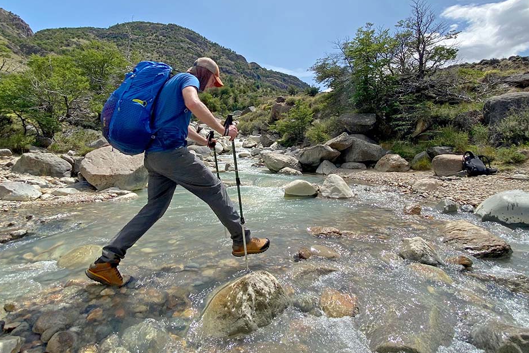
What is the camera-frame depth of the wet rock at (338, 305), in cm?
273.4
